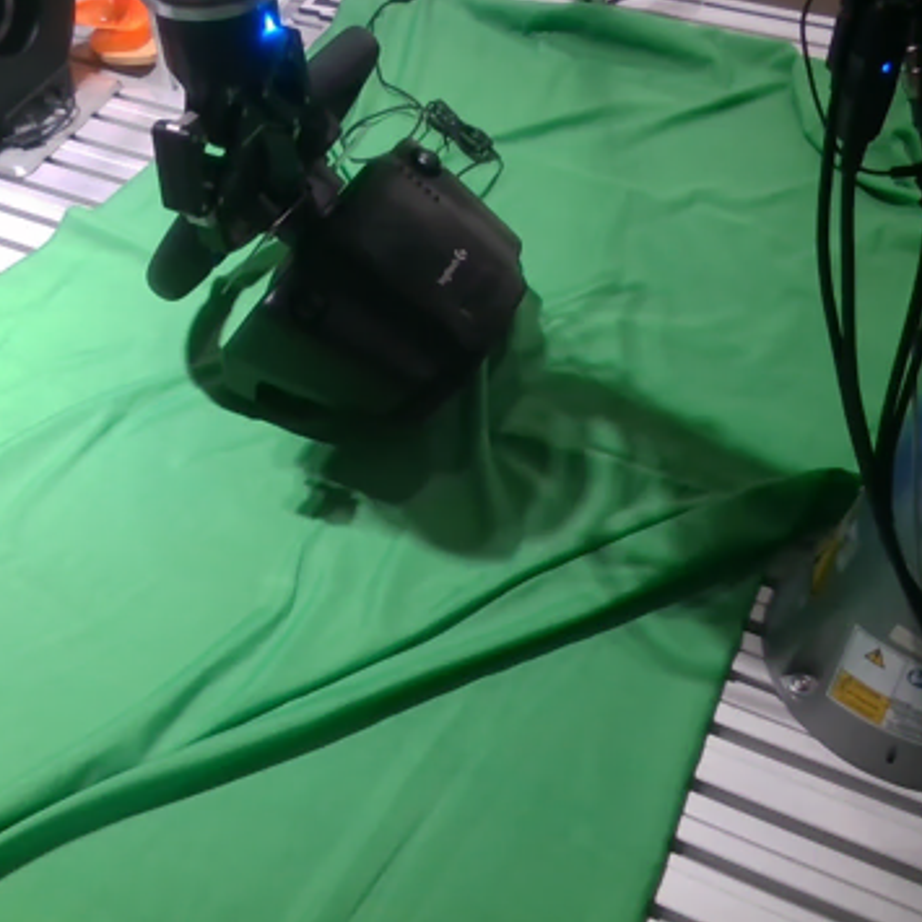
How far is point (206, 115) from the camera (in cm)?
73.9
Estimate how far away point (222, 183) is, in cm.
77.0
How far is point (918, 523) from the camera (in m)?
0.674
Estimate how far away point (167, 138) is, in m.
0.728
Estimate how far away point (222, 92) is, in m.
0.740
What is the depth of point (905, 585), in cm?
68.6
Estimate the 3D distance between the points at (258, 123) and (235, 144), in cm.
3.7
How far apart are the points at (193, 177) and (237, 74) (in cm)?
6.8
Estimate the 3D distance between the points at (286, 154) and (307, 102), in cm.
3.9
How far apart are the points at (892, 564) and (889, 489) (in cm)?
4.3
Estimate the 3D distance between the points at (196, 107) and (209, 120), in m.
0.013
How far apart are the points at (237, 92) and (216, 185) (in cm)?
6.0
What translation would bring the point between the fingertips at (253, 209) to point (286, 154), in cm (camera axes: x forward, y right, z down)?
0.9, 2.3, -4.1
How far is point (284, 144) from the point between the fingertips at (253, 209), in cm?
5.1
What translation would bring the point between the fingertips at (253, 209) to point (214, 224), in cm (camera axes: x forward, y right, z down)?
-5.0, -1.9, 2.1
